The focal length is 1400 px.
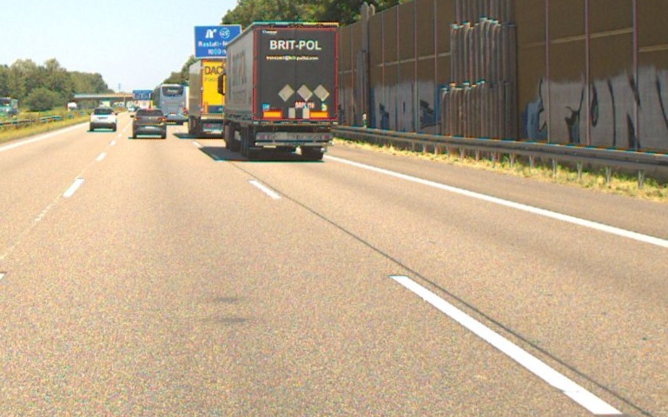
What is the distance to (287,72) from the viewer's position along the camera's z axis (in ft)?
134

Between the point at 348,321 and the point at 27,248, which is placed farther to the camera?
the point at 27,248

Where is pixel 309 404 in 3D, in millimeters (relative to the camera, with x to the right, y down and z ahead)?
(-132, 977, 7491)

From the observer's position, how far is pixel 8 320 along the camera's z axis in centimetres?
1018

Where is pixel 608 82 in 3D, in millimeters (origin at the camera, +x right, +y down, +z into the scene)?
(7678, -3415, 40540)

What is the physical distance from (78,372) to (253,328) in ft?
6.77

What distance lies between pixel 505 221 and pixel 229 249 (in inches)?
221

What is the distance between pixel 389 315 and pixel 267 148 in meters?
33.0

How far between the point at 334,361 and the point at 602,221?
12.2 meters

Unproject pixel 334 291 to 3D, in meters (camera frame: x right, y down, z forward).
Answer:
(0.00, 0.67, 12.20)

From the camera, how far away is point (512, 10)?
163ft

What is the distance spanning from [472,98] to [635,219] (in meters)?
30.0

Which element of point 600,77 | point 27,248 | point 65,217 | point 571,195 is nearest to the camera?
point 27,248

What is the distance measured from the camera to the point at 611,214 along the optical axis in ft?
71.2

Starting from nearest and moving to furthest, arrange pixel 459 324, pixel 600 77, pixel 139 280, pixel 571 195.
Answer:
pixel 459 324 < pixel 139 280 < pixel 571 195 < pixel 600 77

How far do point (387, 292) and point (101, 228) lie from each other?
7039 mm

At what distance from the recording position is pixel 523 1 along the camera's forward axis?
4850cm

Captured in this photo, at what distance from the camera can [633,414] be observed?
7.47 metres

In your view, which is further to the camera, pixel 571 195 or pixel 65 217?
pixel 571 195

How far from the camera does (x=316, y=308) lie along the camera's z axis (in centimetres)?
1120

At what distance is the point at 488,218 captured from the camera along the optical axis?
2074 cm

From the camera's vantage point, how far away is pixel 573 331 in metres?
10.2

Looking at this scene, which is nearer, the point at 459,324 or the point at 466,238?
the point at 459,324
